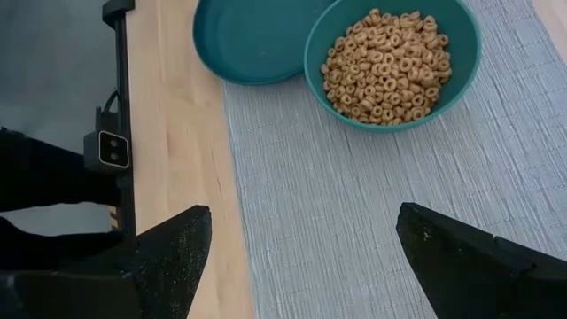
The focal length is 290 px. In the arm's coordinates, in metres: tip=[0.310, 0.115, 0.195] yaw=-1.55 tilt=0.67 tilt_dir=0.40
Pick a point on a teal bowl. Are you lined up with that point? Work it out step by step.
Teal bowl: pixel (452, 13)
Where the gripper would land, going straight down: (346, 228)
Error right in the picture ≈ 0.110 m
Error up in the picture ≈ 0.189 m
Picture right, in the arm's axes = (cos(yaw), sin(yaw)) = (cos(-1.55), sin(-1.55)) = (0.021, -1.000)
Picture up, in the arm's axes = (-sin(yaw), cos(yaw)) = (1.000, 0.021)
Move = error right * picture right + error up * picture up = 0.110 * (0.021, -1.000) + 0.189 * (1.000, 0.021) = (0.191, -0.106) m
Goal = tip + move = (0.310, 0.115) + (0.191, -0.106) = (0.501, 0.009) m
Length of the move = sqrt(0.191^2 + (-0.106)^2) = 0.218 m
Lined up (within 0.02 m)? 0.218 >= 0.02, so no
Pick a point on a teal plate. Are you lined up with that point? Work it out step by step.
Teal plate: pixel (251, 32)
Where the gripper would land, going straight down: (346, 228)
Error right in the picture ≈ -0.109 m
Error up in the picture ≈ 0.254 m
Picture right, in the arm's axes = (cos(yaw), sin(yaw)) = (cos(-1.55), sin(-1.55)) = (0.021, -1.000)
Picture up, in the arm's axes = (-sin(yaw), cos(yaw)) = (1.000, 0.021)
Move = error right * picture right + error up * picture up = -0.109 * (0.021, -1.000) + 0.254 * (1.000, 0.021) = (0.252, 0.114) m
Goal = tip + move = (0.310, 0.115) + (0.252, 0.114) = (0.562, 0.229) m
Length of the move = sqrt(0.252^2 + 0.114^2) = 0.277 m
Lined up (within 0.02 m)? 0.277 >= 0.02, so no
